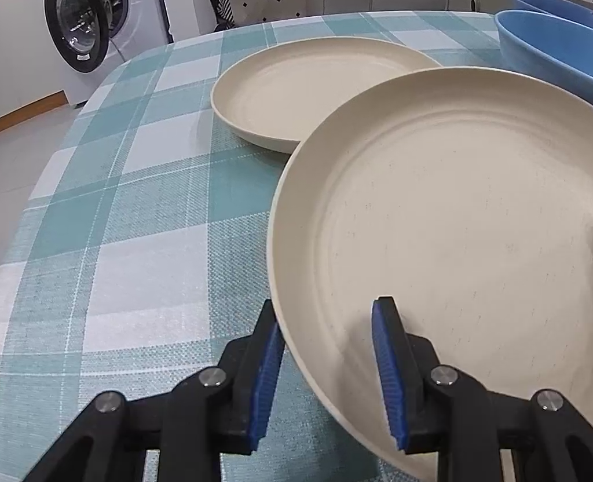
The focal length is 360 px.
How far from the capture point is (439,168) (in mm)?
161

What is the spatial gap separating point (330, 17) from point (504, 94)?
399 mm

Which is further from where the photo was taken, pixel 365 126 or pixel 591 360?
pixel 365 126

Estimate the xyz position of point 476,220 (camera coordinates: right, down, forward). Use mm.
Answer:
(82, -9, 147)

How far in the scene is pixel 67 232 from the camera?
0.724 ft

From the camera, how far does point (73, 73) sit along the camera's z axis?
4.287 feet

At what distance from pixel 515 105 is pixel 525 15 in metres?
0.14

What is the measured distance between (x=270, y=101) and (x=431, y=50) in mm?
217

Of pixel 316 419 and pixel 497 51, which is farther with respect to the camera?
pixel 497 51

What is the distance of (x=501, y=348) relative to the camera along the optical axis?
11.7 cm

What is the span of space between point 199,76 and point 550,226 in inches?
14.54

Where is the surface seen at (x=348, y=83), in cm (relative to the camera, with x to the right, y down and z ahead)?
(4.6, -14.4, 30.1)

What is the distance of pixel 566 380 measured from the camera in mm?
106

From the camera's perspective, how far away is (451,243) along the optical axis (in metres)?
0.14

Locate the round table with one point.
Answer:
(102, 208)

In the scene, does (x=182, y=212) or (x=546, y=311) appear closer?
(x=546, y=311)

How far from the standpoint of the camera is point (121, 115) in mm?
326

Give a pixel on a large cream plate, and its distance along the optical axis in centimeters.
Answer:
(479, 237), 14.3 centimeters

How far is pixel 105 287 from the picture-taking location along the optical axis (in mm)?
187
